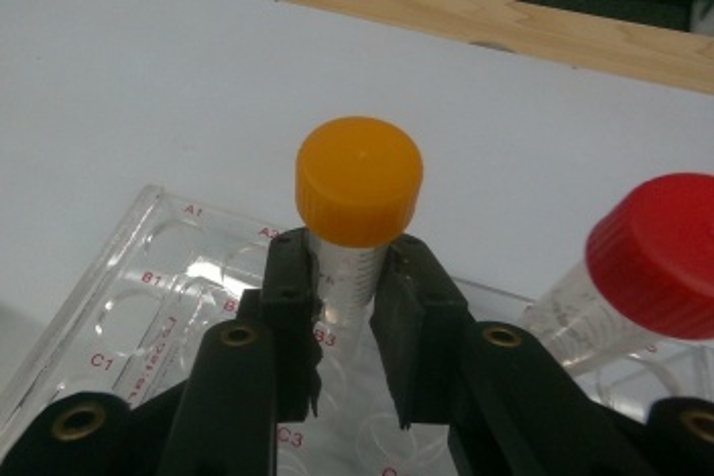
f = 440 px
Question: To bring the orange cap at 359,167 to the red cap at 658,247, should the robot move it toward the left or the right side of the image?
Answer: right

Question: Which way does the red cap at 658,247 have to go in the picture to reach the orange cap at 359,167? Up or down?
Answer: up

